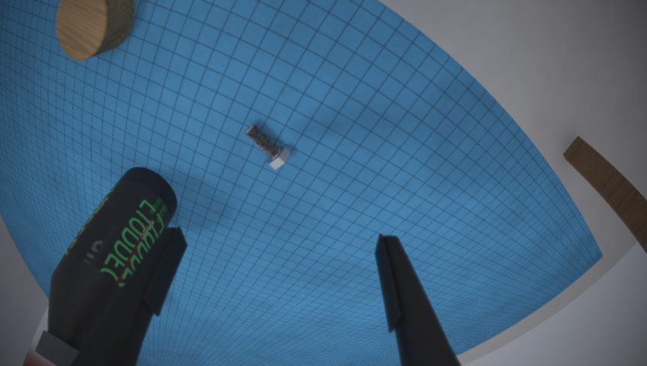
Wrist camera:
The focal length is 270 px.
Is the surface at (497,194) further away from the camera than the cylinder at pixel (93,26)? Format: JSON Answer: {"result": true}
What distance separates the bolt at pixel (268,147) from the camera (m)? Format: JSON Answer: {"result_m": 0.141}
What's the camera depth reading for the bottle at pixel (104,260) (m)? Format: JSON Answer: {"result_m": 0.102}
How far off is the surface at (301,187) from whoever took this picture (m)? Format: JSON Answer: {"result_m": 0.169}
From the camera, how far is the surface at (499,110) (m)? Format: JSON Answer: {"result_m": 0.135}
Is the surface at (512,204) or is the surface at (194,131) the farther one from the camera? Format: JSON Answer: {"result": "surface at (512,204)"}
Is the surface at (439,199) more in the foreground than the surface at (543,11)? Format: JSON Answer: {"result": true}
